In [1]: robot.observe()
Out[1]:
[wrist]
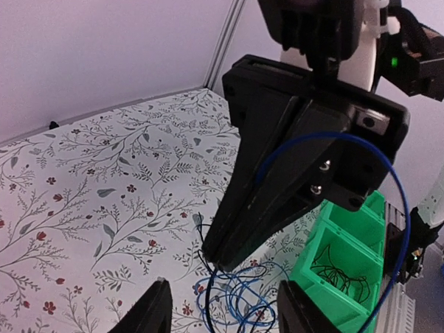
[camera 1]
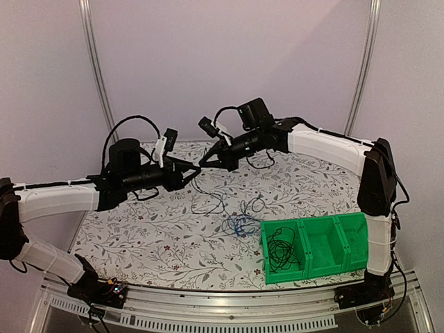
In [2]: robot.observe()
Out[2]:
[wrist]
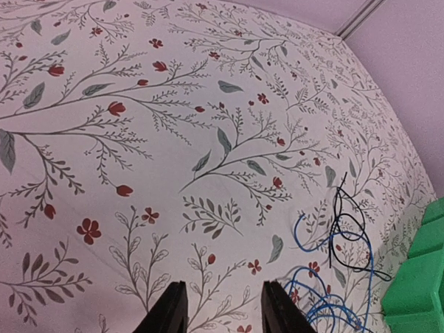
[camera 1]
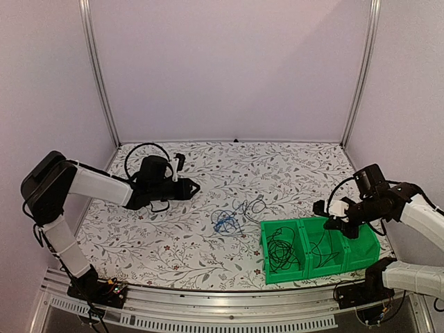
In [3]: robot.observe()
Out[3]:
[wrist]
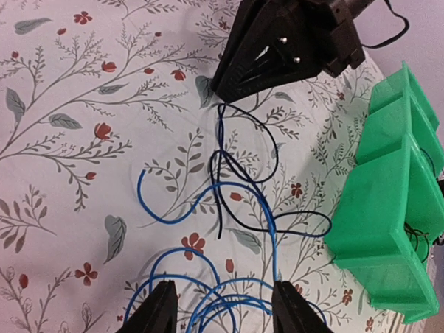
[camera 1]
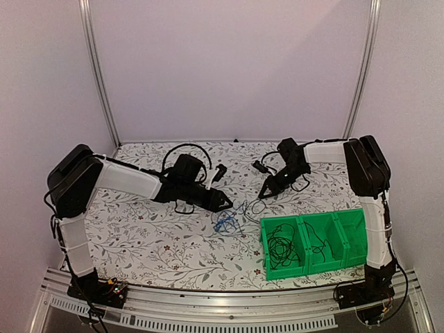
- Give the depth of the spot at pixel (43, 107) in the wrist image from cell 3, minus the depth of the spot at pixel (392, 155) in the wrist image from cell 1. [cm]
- 2.6 cm
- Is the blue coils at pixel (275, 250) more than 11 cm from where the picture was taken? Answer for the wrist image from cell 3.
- Yes
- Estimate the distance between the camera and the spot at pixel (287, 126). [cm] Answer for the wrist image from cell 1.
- 10.7 cm
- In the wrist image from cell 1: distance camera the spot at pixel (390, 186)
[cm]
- 66.6 cm
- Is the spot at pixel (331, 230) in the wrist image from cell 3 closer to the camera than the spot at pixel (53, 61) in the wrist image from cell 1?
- Yes
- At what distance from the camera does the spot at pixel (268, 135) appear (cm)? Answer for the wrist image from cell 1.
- 10.4 cm
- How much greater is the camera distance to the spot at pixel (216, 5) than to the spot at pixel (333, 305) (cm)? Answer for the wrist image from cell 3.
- 5.4 cm
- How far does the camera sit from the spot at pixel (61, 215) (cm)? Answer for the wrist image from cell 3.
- 12.2 cm
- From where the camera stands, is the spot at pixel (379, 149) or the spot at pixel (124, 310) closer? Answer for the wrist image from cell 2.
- The spot at pixel (124, 310)
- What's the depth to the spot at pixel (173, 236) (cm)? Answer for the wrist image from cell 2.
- 17.6 cm
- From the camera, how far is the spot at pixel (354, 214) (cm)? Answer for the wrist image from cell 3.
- 19.6 cm
